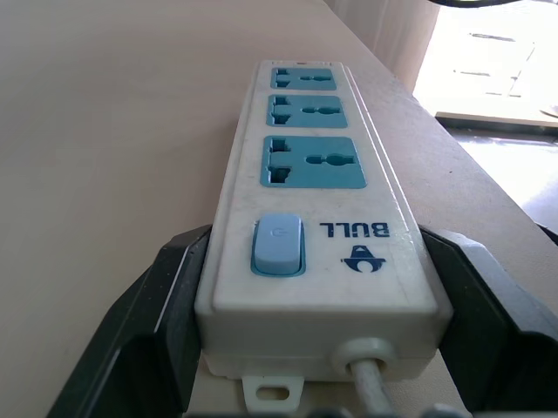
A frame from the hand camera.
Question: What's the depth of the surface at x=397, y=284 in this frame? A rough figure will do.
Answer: 0.08m

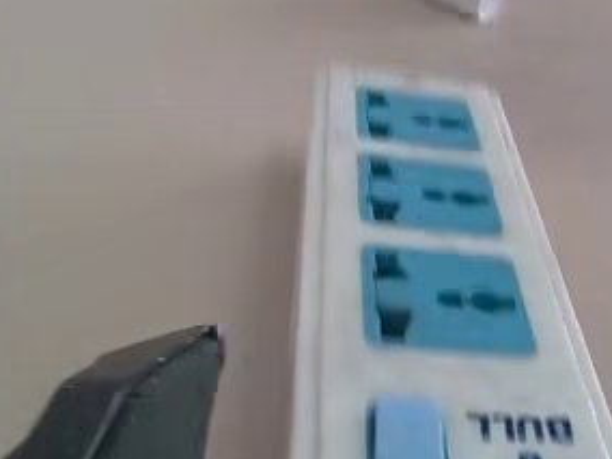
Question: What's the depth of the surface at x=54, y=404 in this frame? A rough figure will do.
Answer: 0.08m

